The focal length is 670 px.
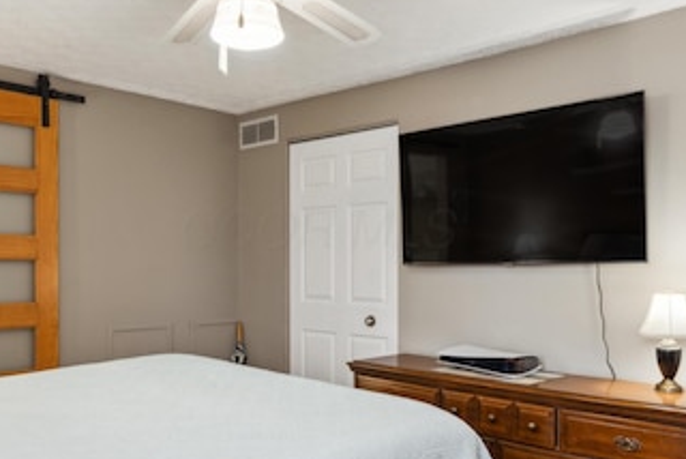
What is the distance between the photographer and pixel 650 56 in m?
3.07

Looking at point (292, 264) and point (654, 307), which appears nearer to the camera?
point (654, 307)

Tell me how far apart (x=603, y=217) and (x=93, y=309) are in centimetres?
301

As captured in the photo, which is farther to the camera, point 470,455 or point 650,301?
point 650,301

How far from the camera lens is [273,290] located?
4.79 m

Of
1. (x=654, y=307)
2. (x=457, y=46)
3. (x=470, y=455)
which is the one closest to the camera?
(x=470, y=455)

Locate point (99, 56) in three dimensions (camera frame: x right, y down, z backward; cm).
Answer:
(-135, -96, -365)

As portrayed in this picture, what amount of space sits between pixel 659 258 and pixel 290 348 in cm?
253

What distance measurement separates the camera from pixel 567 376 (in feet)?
10.5

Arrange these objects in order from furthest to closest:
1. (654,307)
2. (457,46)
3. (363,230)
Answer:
1. (363,230)
2. (457,46)
3. (654,307)

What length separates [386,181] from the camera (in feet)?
13.5

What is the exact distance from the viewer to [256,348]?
493 cm

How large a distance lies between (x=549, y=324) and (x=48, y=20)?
282 centimetres

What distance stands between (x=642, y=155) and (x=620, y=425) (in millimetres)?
1180

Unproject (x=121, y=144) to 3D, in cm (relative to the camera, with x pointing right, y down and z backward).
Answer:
(-146, -55, -433)

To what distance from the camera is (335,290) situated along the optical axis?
438 centimetres

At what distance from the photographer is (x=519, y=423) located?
2.91 meters

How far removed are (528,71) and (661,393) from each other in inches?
65.9

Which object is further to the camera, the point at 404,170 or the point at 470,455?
the point at 404,170

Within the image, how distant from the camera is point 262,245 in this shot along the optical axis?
4.88m

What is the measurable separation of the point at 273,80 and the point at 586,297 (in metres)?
2.25

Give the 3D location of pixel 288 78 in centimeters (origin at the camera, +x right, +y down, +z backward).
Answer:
(-35, -94, -414)

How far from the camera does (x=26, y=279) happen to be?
388 centimetres
